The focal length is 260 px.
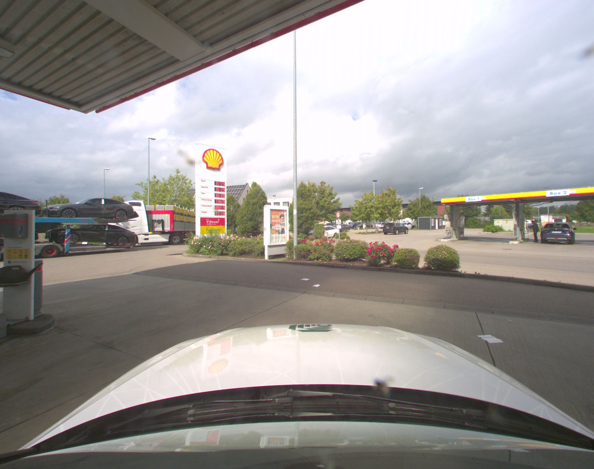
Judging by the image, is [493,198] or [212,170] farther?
[493,198]

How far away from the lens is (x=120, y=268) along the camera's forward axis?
1124 centimetres

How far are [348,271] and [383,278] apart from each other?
1.56 metres

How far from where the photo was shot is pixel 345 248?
1037cm

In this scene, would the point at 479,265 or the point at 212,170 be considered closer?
the point at 479,265

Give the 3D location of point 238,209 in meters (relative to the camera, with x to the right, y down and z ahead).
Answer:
(-8.55, -3.70, 38.88)

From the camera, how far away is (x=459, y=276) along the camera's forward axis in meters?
7.58

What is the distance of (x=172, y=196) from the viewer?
2432 inches

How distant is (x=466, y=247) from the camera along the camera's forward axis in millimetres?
17309

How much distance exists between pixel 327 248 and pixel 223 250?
21.4ft

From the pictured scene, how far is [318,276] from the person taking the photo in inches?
323

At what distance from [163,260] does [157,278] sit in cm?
546

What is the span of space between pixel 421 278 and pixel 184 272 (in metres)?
7.96

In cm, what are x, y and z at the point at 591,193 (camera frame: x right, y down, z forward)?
(2090, -284, 1778)

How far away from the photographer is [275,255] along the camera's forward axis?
14738 mm

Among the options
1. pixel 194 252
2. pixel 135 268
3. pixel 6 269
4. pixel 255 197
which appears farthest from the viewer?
pixel 255 197

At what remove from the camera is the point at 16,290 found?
444cm

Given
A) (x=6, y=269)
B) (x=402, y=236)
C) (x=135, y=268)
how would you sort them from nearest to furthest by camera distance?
(x=6, y=269) → (x=135, y=268) → (x=402, y=236)

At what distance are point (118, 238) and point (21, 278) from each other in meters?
16.8

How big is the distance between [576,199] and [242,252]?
2635cm

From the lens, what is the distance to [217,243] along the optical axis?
14.5m

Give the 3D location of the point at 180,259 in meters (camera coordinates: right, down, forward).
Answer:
(-6.15, 1.28, 14.33)

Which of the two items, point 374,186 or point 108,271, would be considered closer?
point 108,271
